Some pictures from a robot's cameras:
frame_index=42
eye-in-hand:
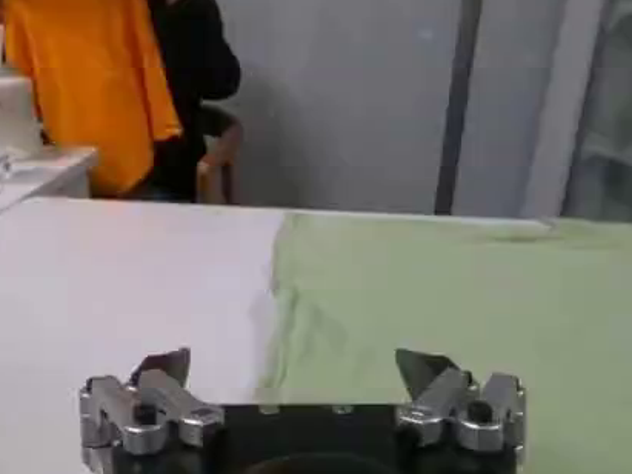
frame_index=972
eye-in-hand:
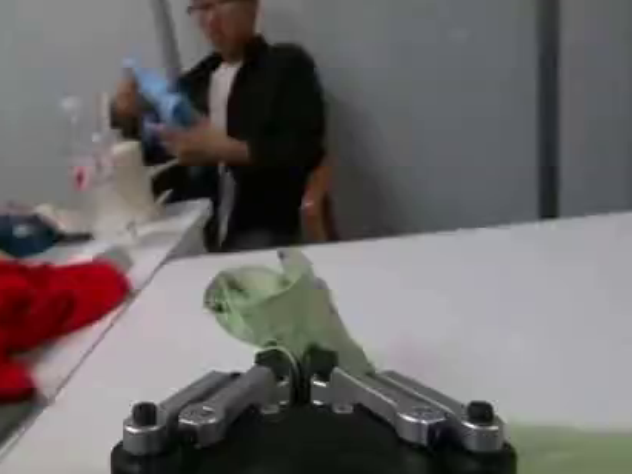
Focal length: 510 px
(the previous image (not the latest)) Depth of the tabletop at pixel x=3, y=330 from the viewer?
39.5 cm
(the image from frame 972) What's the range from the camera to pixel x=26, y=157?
199.6 cm
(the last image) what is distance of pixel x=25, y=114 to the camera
193.4 cm
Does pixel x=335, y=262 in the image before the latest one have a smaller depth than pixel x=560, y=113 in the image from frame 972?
yep
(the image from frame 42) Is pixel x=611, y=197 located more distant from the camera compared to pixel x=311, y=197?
nope
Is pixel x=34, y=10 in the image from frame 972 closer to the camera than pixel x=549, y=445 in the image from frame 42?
nope
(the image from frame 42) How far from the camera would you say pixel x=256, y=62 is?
181.7 cm
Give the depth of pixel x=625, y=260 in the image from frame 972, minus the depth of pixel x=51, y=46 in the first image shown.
-37.5 cm
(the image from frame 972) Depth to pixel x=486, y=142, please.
183.2 cm
